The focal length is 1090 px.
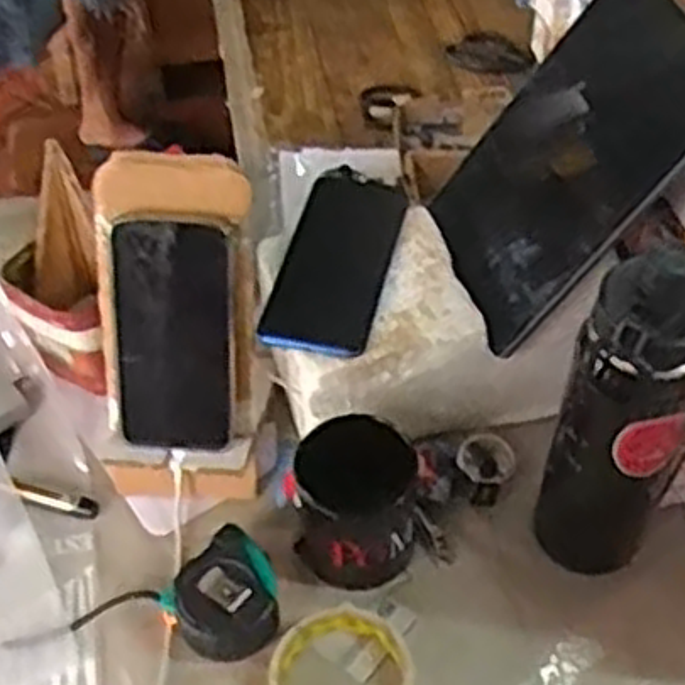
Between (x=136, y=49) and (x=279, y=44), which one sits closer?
(x=279, y=44)

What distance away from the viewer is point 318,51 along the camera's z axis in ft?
4.177

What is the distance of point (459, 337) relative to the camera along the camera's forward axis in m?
0.783

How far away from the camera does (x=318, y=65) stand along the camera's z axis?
1263 mm

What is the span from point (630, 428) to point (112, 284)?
1.199ft

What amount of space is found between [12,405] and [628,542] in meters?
0.496

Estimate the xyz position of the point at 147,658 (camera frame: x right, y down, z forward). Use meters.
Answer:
(-0.131, 0.214, 0.752)

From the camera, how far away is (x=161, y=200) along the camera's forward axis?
2.408ft

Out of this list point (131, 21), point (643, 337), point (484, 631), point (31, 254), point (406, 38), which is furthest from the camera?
point (131, 21)

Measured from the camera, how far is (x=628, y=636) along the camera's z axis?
29.47 inches

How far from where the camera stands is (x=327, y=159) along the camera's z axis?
1.088 m

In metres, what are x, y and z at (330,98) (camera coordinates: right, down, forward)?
(-0.013, -0.273, 1.218)

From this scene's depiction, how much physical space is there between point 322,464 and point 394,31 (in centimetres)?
68.0

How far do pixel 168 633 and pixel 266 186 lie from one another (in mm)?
463

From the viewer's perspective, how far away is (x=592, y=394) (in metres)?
0.651

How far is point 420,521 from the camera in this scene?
31.53 inches

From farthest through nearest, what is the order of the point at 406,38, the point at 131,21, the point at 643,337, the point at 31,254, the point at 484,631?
the point at 131,21 → the point at 406,38 → the point at 31,254 → the point at 484,631 → the point at 643,337

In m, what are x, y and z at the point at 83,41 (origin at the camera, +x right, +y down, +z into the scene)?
(-0.530, -0.620, 2.281)

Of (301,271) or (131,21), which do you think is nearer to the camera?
(301,271)

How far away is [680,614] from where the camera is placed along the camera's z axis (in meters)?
0.756

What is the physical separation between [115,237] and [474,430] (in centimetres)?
32.0

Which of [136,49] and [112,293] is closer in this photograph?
[112,293]

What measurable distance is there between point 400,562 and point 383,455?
0.091 m
